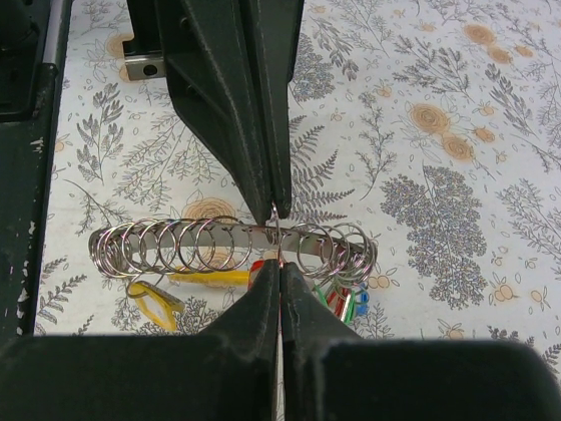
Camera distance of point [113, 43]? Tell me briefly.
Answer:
Estimated at 382 millimeters.
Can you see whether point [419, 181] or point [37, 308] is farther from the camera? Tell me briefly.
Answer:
Point [419, 181], it's more distant.
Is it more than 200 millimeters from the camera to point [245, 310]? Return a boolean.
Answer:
false
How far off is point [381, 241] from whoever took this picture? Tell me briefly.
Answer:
298 millimeters from the camera.
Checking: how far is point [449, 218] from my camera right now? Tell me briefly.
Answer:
Around 318 millimeters.
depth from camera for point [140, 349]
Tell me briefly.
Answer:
About 33 millimeters from the camera.
